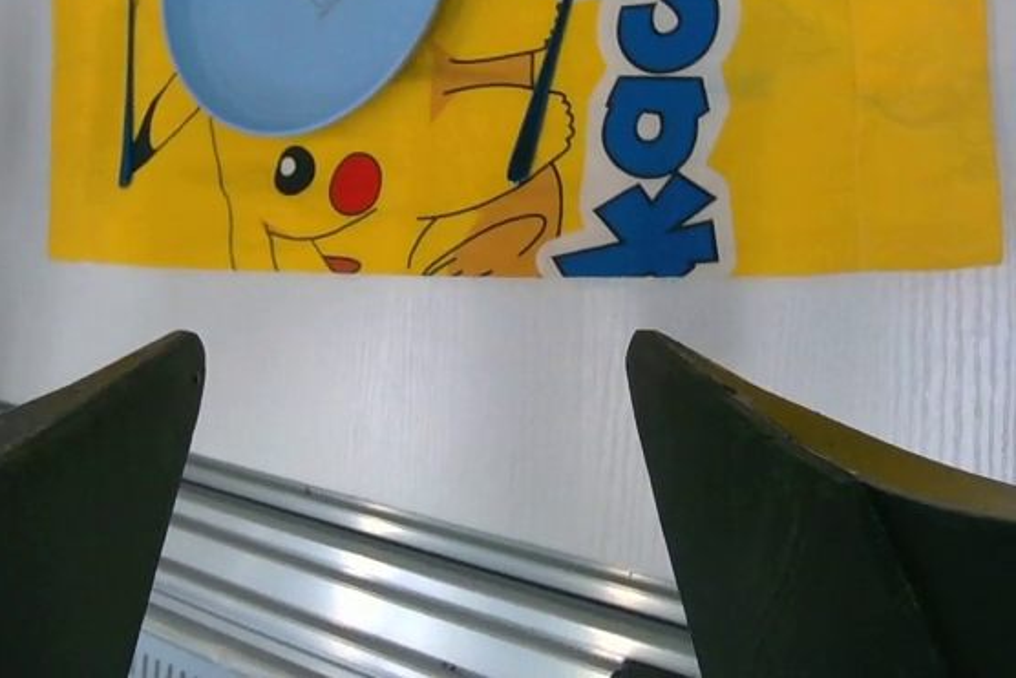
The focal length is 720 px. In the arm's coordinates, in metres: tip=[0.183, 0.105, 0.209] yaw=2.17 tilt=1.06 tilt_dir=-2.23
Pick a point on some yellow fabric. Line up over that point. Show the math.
Yellow fabric: at (852, 158)
Going straight down, the gripper lands at: (627, 334)
Gap right in the picture ≈ 0.093 m
Gap up in the picture ≈ 0.070 m
Picture right, in the arm's axes = (cos(yaw), sin(yaw)) = (cos(2.17), sin(2.17)) = (-0.564, 0.826)
Picture up, in the arm's axes = (-sin(yaw), cos(yaw)) = (-0.826, -0.564)
Move = gap right × picture right + gap up × picture up = 0.093 × (-0.564, 0.826) + 0.070 × (-0.826, -0.564) = (-0.110, 0.037) m
New position = tip + move = (0.183, 0.105) + (-0.110, 0.037) = (0.073, 0.142) m
Distance to move = √((-0.110)² + 0.037²) = 0.116 m
Already lined up (within 0.02 m)? 0.116 ≥ 0.02, so no
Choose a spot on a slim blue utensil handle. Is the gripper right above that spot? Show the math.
Slim blue utensil handle: at (534, 119)
Going straight down, the gripper lands at: (627, 334)
Gap right in the picture ≈ -0.041 m
Gap up in the picture ≈ 0.103 m
Picture right, in the arm's axes = (cos(yaw), sin(yaw)) = (cos(2.17), sin(2.17)) = (-0.564, 0.826)
Picture up, in the arm's axes = (-sin(yaw), cos(yaw)) = (-0.826, -0.564)
Move = gap right × picture right + gap up × picture up = -0.041 × (-0.564, 0.826) + 0.103 × (-0.826, -0.564) = (-0.062, -0.092) m
New position = tip + move = (0.183, 0.105) + (-0.062, -0.092) = (0.121, 0.013) m
Distance to move = √((-0.062)² + (-0.092)²) = 0.111 m
Lined up (within 0.02 m)? 0.111 ≥ 0.02, so no
